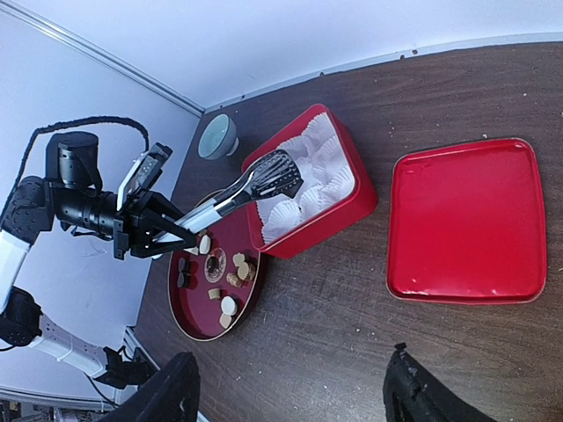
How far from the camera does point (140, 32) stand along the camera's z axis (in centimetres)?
58.1

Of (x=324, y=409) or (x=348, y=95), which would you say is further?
(x=348, y=95)

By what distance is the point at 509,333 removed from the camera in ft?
0.74

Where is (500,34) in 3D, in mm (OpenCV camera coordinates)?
(329, -267, 319)

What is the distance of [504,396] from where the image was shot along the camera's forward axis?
7.97 inches

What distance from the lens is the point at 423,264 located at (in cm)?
31.7

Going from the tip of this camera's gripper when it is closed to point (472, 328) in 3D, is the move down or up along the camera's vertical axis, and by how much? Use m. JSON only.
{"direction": "down", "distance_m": 0.071}

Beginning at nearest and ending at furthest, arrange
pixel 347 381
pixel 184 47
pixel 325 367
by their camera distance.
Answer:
pixel 347 381 < pixel 325 367 < pixel 184 47

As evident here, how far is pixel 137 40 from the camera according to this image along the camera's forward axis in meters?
0.61

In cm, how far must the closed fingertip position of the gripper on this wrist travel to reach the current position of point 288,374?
34.4

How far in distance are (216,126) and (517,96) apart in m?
0.59

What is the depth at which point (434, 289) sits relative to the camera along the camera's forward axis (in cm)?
29.9

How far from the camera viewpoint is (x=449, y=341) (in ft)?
0.87

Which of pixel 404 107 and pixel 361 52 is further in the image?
pixel 361 52

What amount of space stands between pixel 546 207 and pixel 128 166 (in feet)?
2.99

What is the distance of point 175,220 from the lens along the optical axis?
15.19 inches

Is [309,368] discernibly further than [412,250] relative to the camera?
Yes

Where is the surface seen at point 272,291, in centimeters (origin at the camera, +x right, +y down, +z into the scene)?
(-2.1, 13.0, 45.8)

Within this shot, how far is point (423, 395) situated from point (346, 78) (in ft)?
1.76

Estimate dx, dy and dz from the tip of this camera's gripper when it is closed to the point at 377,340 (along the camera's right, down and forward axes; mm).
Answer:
(108, 103, 229)

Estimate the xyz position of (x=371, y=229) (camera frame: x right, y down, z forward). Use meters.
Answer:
(0.112, 0.027, 0.380)

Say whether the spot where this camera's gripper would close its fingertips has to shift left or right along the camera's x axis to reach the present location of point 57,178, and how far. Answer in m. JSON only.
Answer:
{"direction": "left", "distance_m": 0.288}

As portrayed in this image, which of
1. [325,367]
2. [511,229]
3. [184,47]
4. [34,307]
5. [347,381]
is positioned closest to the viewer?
[511,229]

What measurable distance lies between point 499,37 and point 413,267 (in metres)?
0.38

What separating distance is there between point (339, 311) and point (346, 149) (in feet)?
0.69

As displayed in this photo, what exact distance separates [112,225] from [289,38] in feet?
1.50

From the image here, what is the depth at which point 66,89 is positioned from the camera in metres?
0.62
